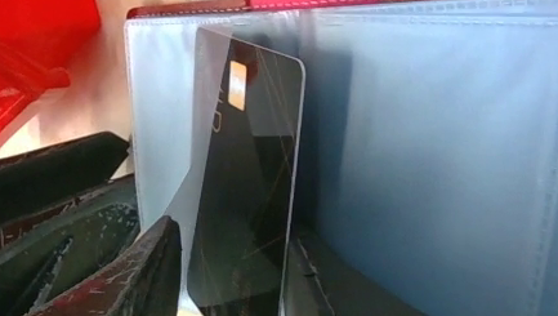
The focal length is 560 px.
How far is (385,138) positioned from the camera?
0.388 feet

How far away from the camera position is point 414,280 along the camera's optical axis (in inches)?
4.67

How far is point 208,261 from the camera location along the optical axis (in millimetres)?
157

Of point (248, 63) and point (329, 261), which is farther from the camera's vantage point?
point (248, 63)

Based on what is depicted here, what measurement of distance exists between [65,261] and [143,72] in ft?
0.214

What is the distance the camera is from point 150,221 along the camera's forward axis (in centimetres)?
17.8

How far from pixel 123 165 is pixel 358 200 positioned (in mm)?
122

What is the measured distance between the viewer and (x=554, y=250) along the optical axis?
96mm

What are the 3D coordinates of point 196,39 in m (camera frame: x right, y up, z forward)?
(-0.023, 0.033, 0.155)

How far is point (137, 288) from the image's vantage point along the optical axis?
0.310ft

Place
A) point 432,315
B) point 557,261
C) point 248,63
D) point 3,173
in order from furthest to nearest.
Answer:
point 3,173, point 248,63, point 432,315, point 557,261

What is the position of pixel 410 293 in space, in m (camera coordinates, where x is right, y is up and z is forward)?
(0.028, -0.029, 0.120)

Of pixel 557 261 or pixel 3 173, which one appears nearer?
pixel 557 261

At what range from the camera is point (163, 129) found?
6.71 inches

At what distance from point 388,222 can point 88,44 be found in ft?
0.514

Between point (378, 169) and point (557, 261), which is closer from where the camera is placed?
point (557, 261)

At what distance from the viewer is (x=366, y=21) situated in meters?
0.117

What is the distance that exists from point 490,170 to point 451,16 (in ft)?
0.095

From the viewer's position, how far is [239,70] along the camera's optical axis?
0.140 meters

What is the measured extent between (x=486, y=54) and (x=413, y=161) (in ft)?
0.085

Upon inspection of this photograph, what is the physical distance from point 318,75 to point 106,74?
11.9cm

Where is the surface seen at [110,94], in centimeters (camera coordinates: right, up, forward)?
(-6.8, 2.5, 21.9)

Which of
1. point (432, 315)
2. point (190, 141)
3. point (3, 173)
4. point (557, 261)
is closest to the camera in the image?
point (557, 261)
